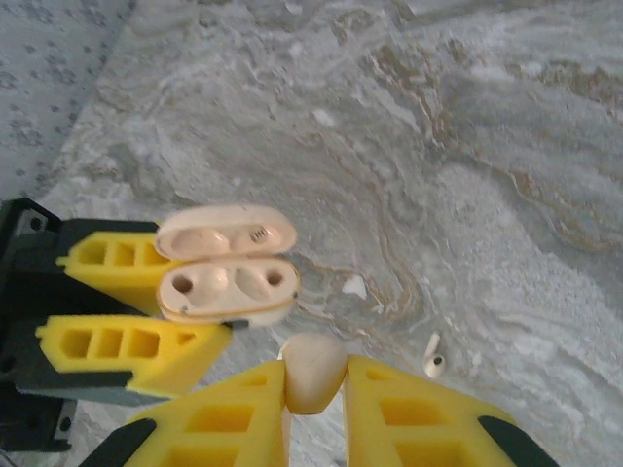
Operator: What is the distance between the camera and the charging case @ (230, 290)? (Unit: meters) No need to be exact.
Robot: 0.13
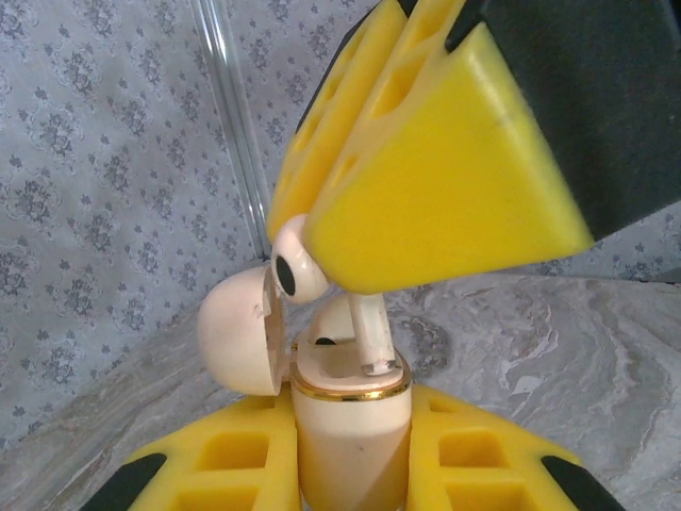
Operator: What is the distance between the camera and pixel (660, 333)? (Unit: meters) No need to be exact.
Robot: 0.46
